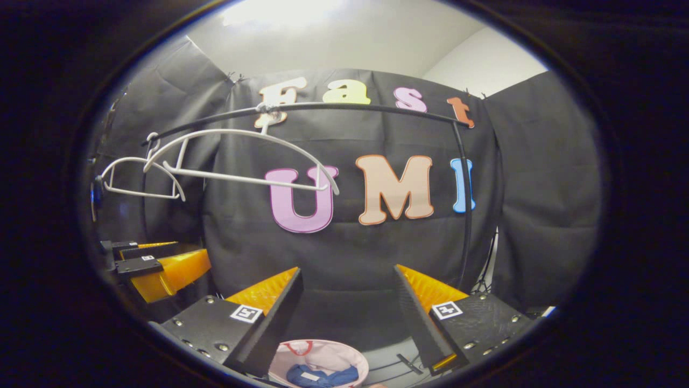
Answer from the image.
- Which is nearest the camera out of the surface at (385, 151) and the rail near (350, 107)?
- The rail near (350, 107).
- What's the depth to the surface at (217, 205)?
- 61.3 cm.
- Find the depth of the surface at (346, 91).
- 74.4 cm.
- If I'm looking through this camera, how far away is the surface at (479, 153)?
- 77.7 cm.
